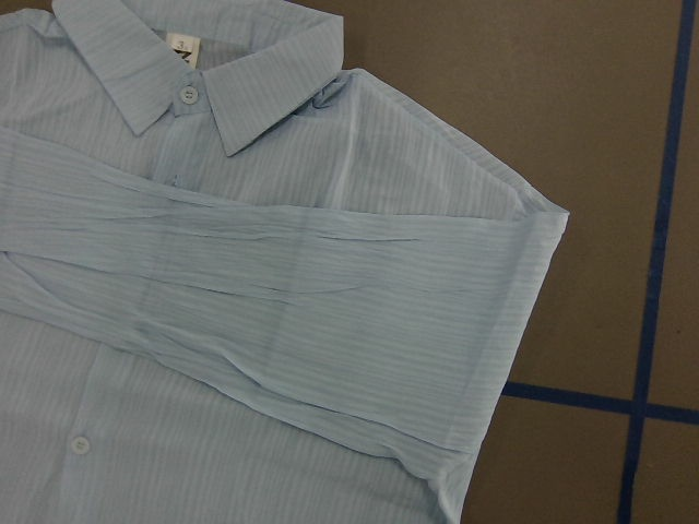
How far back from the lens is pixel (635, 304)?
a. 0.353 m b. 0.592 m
a
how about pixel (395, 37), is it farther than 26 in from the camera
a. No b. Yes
a
